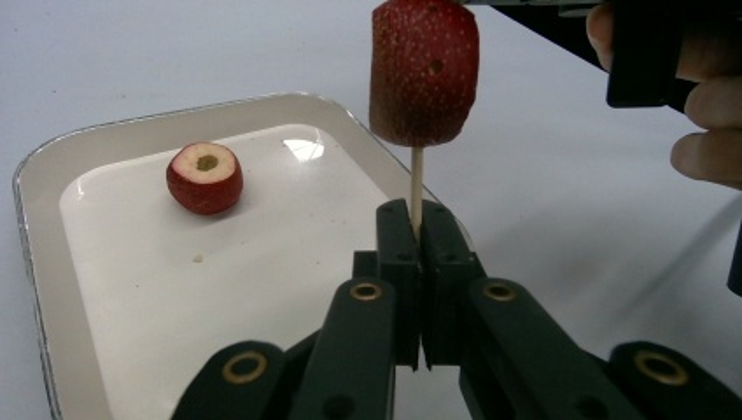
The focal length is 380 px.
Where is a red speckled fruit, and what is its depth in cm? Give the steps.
Pixel: (205, 170)
Endpoints: (204, 142), (204, 214)
Size in the image = 214 - 142 = 72 px
True size ~ 3.3 cm
Depth = focal length * true size / size in the image = 380 * 3.3 / 72 = 17.4 cm
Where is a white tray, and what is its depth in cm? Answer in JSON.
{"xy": [165, 284], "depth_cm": 14.4}
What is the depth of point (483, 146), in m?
0.26
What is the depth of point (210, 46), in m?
0.28
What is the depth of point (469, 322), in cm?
6.8
